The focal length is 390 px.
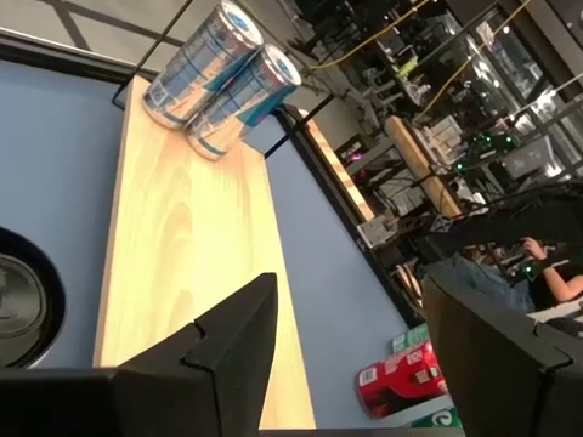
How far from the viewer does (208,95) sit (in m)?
0.397

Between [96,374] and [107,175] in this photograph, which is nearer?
[96,374]

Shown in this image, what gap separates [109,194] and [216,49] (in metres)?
0.163

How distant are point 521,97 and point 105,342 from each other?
10.496 feet

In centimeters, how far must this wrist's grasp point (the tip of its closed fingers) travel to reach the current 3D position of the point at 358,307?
57.3

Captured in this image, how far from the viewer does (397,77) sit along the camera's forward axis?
10.199 ft

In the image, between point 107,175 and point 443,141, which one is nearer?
point 107,175

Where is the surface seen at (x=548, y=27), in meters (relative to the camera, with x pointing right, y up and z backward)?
(1.772, 1.321, -2.619)

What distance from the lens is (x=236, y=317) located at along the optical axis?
7.8 centimetres

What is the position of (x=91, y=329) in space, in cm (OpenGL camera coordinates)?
(-14.4, -8.0, -29.1)

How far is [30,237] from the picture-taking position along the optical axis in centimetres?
29.5

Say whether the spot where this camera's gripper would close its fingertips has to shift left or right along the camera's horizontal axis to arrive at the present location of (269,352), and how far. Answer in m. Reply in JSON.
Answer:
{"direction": "left", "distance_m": 0.021}

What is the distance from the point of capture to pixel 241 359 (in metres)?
0.070

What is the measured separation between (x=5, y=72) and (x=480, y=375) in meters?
0.429

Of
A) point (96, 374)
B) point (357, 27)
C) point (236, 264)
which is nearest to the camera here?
point (96, 374)

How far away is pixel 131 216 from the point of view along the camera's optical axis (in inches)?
13.30

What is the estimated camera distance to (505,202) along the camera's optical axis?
0.572m

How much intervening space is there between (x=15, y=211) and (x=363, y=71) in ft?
11.013

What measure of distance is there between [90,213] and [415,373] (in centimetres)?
39.2

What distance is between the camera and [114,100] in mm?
448

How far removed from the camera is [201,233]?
0.395 meters

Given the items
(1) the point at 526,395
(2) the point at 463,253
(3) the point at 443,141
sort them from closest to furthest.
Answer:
(1) the point at 526,395
(2) the point at 463,253
(3) the point at 443,141

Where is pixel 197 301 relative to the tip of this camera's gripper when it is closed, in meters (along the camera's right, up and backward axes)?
(-0.097, -0.051, -0.236)

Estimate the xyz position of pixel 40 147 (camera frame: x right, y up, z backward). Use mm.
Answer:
(-210, 59, -341)

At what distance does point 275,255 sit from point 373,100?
308.5cm

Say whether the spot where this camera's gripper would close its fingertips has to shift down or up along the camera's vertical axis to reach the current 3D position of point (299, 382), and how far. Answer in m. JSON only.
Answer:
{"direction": "down", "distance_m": 0.140}

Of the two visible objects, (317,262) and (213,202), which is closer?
(213,202)
